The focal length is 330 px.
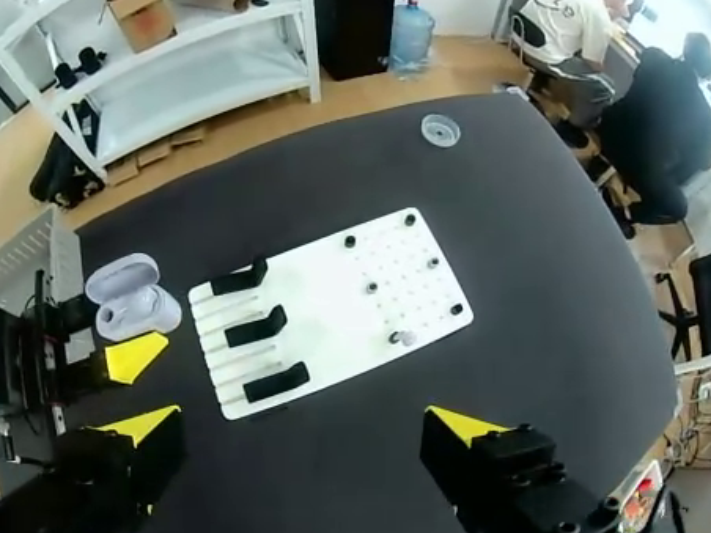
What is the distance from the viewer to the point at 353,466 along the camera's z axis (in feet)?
0.989

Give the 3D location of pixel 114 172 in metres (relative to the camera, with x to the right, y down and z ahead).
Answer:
(-1.154, -0.501, 1.271)

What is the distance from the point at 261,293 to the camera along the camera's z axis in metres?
0.360

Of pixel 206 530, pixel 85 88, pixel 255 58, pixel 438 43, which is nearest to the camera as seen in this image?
pixel 206 530

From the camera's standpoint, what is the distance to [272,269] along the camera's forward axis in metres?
0.371

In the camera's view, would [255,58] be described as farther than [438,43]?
No

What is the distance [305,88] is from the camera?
4.805 feet

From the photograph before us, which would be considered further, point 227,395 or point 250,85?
point 250,85

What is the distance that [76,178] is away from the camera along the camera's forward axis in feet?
3.720

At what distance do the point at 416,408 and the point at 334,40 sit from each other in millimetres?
1634

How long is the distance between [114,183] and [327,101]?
3.677 ft

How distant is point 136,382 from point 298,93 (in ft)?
5.236

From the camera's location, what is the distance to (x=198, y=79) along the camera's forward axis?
4.461 feet

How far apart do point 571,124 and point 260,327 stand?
2.075 metres

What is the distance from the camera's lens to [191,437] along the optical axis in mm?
297

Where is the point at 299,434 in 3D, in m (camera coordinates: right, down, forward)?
(-0.055, 0.174, 0.311)

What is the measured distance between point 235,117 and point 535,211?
1473mm

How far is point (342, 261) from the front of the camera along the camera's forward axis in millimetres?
380

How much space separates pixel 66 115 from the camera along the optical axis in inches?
40.01

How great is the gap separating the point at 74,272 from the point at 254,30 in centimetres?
171.4

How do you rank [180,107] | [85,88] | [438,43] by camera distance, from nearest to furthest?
[85,88]
[180,107]
[438,43]

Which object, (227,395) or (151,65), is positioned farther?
(151,65)

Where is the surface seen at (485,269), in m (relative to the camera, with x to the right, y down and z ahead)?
(0.163, 0.001, 0.396)
